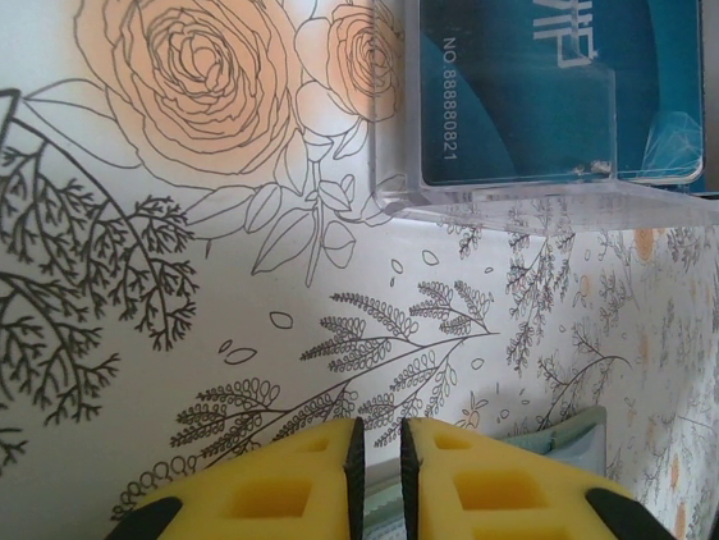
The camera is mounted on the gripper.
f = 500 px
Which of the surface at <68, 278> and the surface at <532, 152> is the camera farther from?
The surface at <532, 152>.
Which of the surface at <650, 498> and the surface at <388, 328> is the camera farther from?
The surface at <650, 498>.
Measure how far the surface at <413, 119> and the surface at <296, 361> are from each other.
About 2.3 inches.
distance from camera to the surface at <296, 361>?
About 3.7 inches.
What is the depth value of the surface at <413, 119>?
About 4.3 inches.
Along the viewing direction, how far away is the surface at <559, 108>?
About 3.8 inches.
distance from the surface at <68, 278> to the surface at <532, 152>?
About 3.3 inches.
